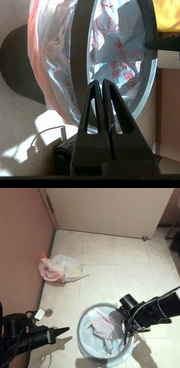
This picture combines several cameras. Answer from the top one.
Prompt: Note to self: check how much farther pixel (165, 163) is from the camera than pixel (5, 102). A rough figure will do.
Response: Around 829 mm

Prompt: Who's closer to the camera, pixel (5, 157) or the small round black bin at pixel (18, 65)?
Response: The small round black bin at pixel (18, 65)

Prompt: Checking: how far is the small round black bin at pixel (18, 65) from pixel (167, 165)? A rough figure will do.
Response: Around 1297 mm

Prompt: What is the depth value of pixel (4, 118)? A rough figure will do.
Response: Around 402 mm

